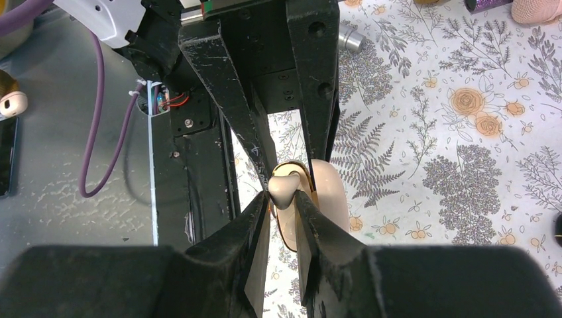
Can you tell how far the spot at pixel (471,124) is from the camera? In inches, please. 14.6in
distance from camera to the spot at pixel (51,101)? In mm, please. 564mm
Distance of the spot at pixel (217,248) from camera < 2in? no
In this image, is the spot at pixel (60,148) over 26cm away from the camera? yes
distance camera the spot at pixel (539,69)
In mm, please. 367mm
